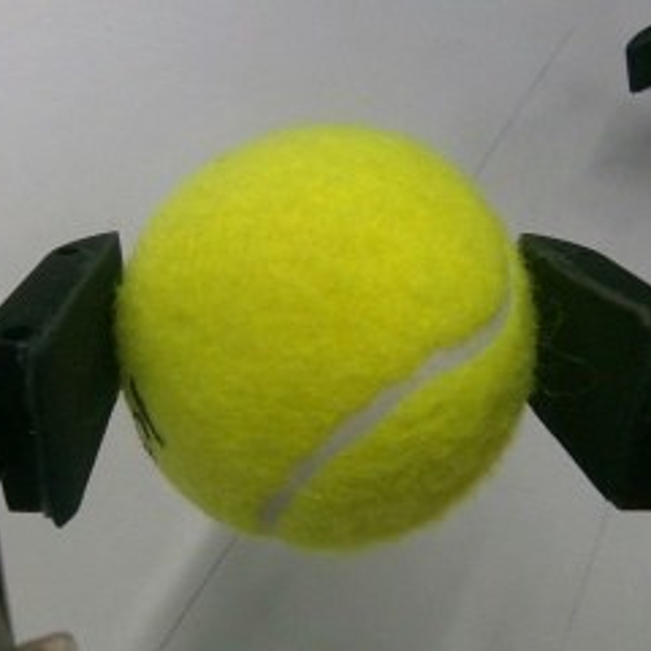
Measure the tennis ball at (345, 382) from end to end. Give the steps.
Real size ≈ 6.3 cm
Endpoints: (242, 146), (410, 529)
Size in the image = √((410 − 242)² + (529 − 146)²) = 418 px
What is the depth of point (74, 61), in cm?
27.4
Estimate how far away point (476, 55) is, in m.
0.299
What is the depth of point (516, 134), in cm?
27.1
